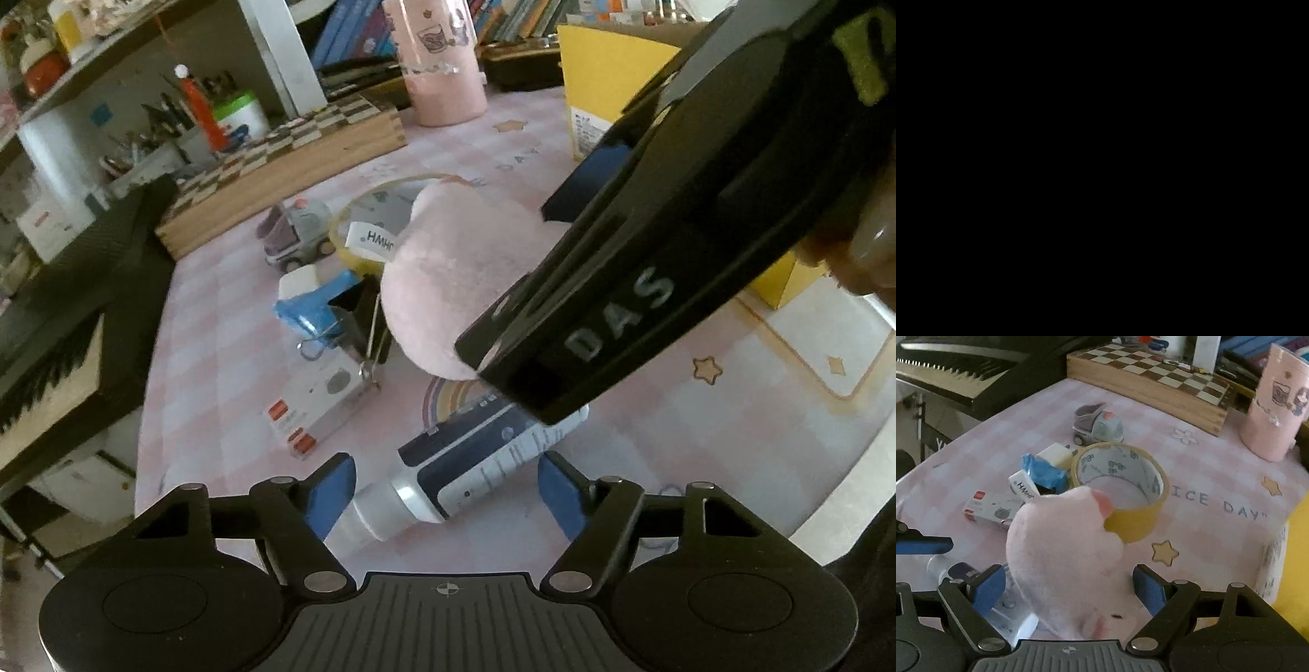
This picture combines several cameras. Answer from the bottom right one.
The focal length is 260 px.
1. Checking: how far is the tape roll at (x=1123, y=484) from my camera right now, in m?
Around 0.269 meters.
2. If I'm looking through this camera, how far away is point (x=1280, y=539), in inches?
Looks like 7.8 inches.
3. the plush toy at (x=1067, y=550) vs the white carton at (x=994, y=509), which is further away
That's the white carton.
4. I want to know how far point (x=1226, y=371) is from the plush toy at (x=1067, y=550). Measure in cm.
About 49.4 centimeters.
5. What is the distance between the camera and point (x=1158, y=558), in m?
0.221 meters from the camera.
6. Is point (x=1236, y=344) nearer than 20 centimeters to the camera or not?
No.
